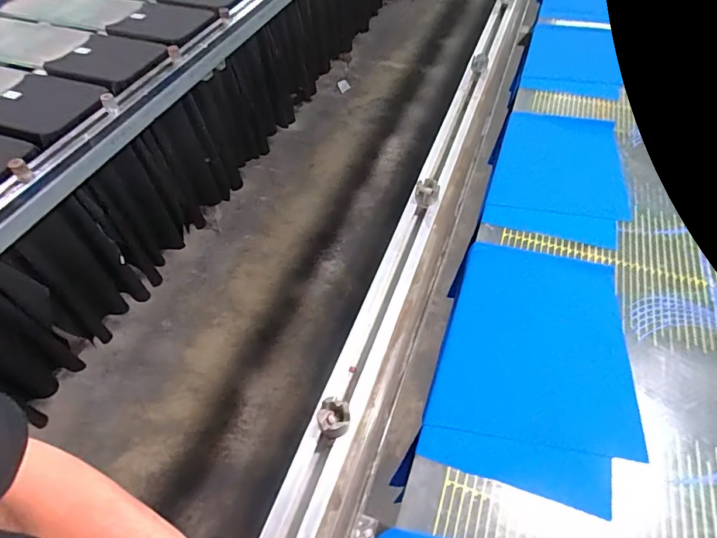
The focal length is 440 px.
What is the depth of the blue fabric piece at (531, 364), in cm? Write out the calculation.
Opposite edges: (590, 263), (527, 492)
True size ~ 31.4 cm
Size in the image = sqrt((590 - 527)**2 + (492 - 263)**2) = 238 px
Depth = focal length * true size / size in the image = 440 * 31.4 / 238 = 58.1 cm
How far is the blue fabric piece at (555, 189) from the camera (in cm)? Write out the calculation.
Opposite edges: (489, 186), (630, 215)
True size ~ 26.1 cm
Size in the image = sqrt((630 - 489)**2 + (215 - 186)**2) = 144 px
Depth = focal length * true size / size in the image = 440 * 26.1 / 144 = 79.8 cm
